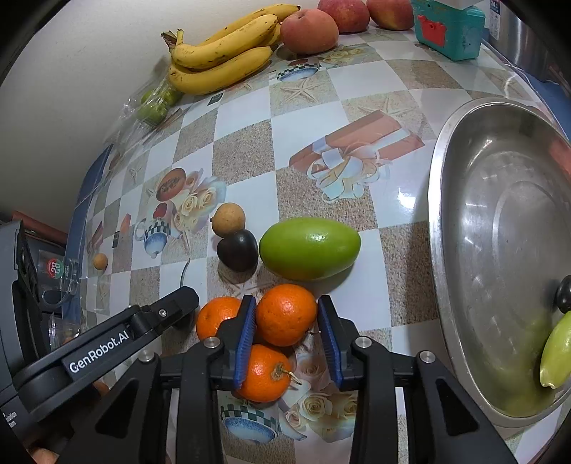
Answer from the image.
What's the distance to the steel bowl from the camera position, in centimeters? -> 10.7
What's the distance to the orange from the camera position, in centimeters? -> 10.6
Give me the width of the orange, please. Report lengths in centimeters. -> 3.2
